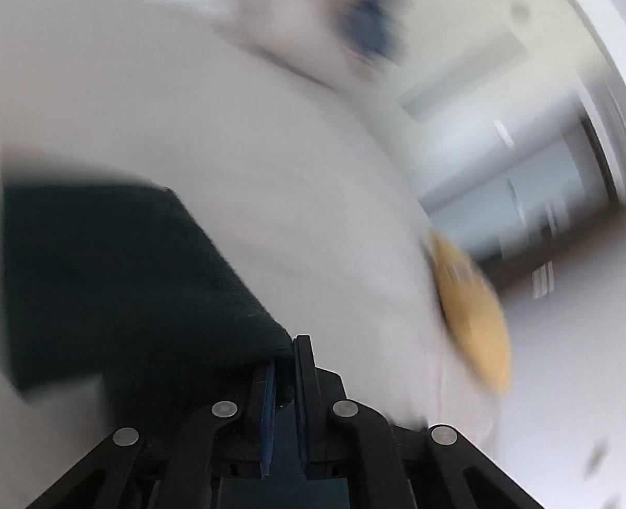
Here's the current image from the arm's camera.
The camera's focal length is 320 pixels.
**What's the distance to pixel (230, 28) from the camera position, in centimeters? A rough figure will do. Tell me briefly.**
Pixel (230, 28) is at a depth of 70 cm.

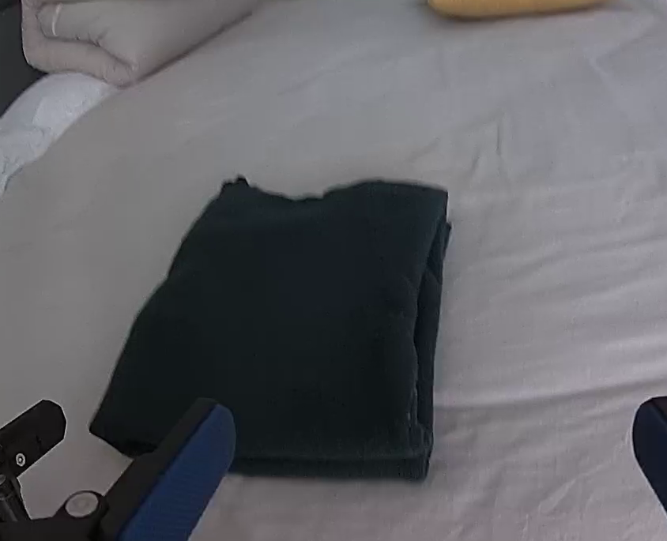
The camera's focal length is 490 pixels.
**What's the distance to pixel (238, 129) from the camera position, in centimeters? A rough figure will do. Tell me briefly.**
Pixel (238, 129) is at a depth of 68 cm.

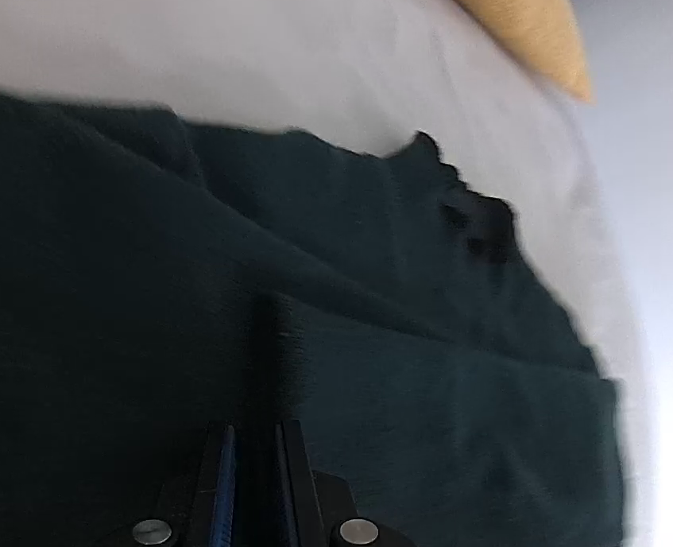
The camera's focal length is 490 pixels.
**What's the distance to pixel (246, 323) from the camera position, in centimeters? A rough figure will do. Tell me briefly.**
Pixel (246, 323) is at a depth of 16 cm.

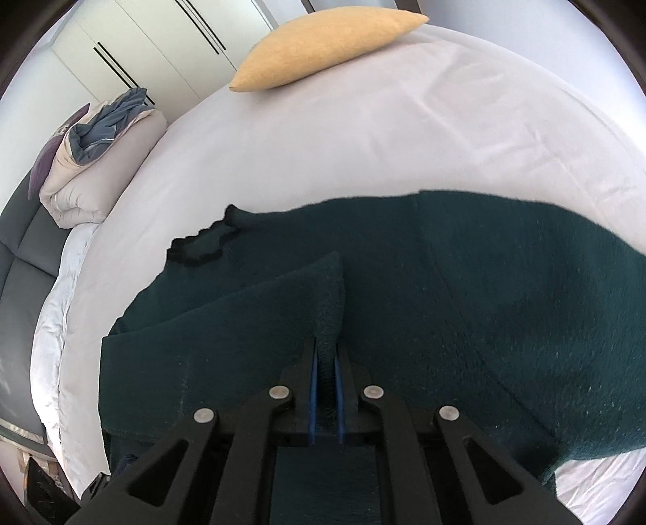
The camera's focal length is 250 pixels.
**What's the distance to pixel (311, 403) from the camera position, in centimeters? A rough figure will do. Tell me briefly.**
Pixel (311, 403) is at a depth of 8 cm.

